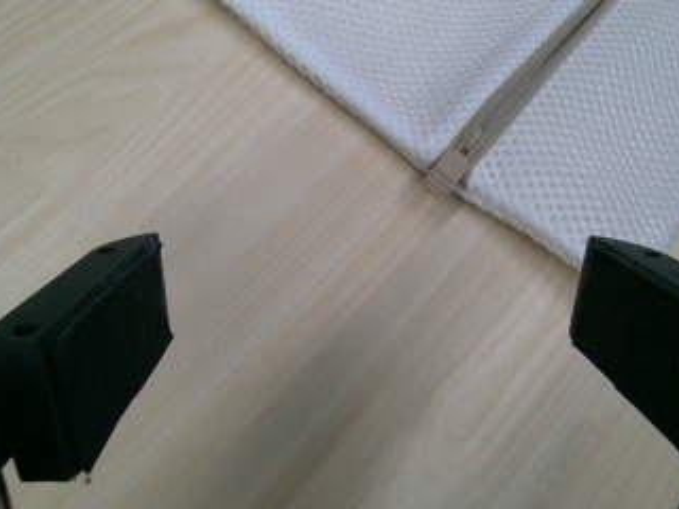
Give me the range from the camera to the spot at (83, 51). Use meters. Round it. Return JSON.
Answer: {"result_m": 0.18}
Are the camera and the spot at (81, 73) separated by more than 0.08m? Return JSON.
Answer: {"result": true}
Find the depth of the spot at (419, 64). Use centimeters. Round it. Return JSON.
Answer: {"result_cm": 19}
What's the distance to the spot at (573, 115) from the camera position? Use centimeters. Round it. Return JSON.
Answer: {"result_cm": 19}
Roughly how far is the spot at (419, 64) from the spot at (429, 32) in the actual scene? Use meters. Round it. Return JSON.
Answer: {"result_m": 0.02}
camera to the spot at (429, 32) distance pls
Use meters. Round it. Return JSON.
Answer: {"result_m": 0.20}
